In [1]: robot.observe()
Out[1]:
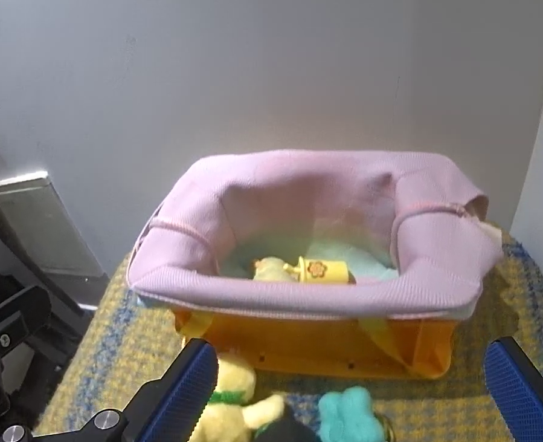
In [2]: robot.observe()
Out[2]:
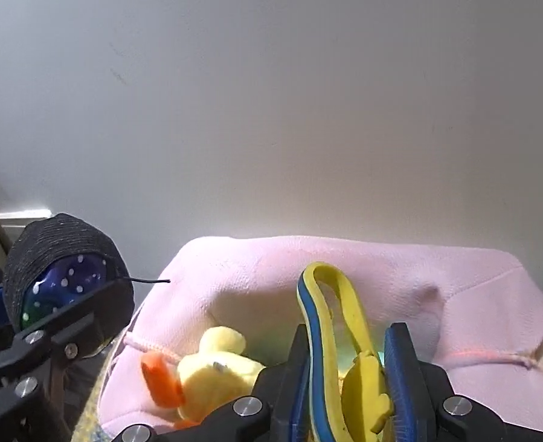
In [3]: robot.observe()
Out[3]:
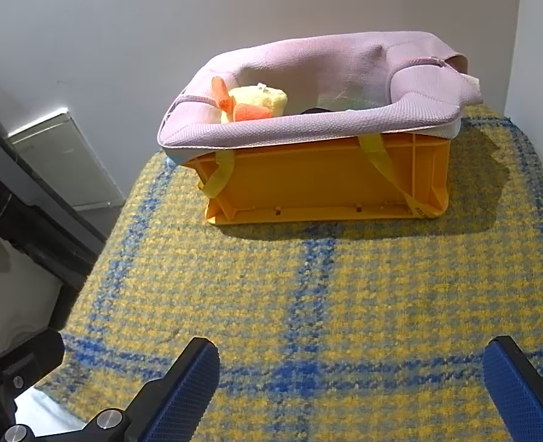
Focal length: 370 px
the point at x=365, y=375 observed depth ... 28.7 centimetres
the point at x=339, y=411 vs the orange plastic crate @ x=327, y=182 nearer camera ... The point at x=339, y=411
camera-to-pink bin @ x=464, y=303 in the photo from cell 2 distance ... 21.3 centimetres
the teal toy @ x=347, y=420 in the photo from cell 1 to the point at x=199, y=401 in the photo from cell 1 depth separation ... 15.9 centimetres
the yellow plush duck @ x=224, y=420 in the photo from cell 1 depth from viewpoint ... 28.2 centimetres
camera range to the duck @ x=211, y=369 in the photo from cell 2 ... 21.2 centimetres
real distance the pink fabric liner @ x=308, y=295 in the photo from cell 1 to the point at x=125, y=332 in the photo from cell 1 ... 28.8 centimetres
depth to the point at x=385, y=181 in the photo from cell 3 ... 35.6 centimetres
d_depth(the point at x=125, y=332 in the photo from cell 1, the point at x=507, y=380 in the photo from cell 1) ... 35.2 centimetres
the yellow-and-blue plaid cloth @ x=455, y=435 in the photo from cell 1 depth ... 26.2 centimetres
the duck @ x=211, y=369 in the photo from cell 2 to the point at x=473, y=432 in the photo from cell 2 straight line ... 17.9 centimetres
